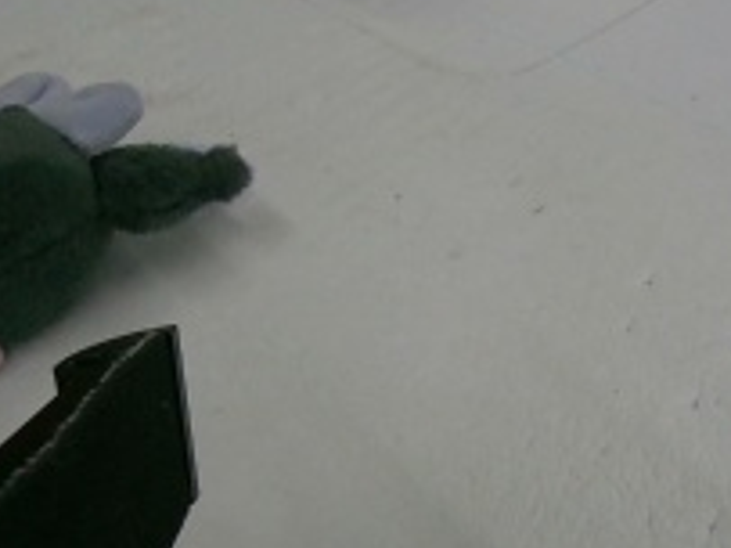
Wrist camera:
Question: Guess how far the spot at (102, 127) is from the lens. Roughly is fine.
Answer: 21 cm.

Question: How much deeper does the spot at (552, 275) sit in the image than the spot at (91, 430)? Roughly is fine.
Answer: 13 cm.

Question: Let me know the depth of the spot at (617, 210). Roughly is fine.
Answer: 23 cm.

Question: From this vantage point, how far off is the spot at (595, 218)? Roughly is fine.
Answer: 23 cm.

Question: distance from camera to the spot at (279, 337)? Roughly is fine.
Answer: 21 cm.

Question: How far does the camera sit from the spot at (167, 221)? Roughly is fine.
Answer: 21 cm.

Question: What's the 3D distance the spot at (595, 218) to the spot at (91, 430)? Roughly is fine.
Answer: 18 cm.

